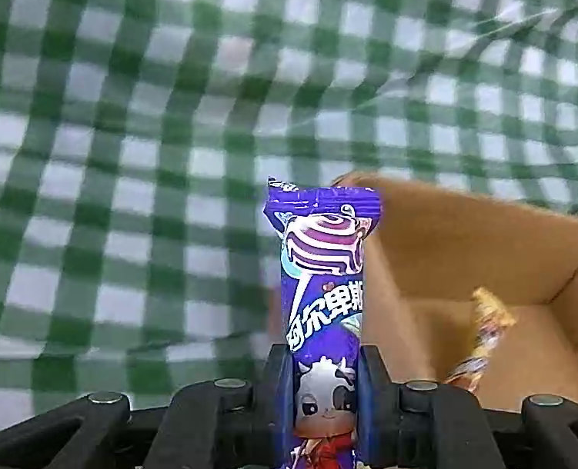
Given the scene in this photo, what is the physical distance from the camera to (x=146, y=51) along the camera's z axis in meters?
0.457

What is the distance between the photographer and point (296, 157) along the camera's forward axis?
54.2 cm

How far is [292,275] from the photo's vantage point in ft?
0.529

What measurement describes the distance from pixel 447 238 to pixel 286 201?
0.832 ft

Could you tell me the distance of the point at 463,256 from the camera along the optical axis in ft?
1.389

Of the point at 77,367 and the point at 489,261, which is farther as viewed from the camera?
the point at 489,261

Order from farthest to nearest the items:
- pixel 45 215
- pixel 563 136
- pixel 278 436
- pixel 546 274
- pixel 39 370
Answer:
pixel 563 136
pixel 546 274
pixel 45 215
pixel 39 370
pixel 278 436

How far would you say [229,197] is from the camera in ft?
1.627

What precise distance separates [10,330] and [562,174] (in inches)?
22.33

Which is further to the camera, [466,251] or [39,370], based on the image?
[466,251]

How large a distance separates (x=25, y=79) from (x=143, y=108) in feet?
0.371

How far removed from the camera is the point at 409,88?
1.905ft

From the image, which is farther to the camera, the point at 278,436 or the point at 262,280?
the point at 262,280

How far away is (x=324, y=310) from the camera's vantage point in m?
0.154

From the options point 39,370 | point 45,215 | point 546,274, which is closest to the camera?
point 39,370

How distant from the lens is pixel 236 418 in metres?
0.100

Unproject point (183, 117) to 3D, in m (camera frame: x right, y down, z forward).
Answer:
(-0.098, -0.107, 0.516)

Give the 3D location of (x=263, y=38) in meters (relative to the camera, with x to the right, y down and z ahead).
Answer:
(-0.025, -0.176, 0.497)

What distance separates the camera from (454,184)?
1.853 feet

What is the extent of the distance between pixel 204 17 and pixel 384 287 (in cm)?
30.8

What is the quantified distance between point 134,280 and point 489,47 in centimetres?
45.7

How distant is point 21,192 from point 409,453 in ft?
1.296

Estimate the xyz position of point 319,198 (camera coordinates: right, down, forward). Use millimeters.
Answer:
(9, -11, 179)
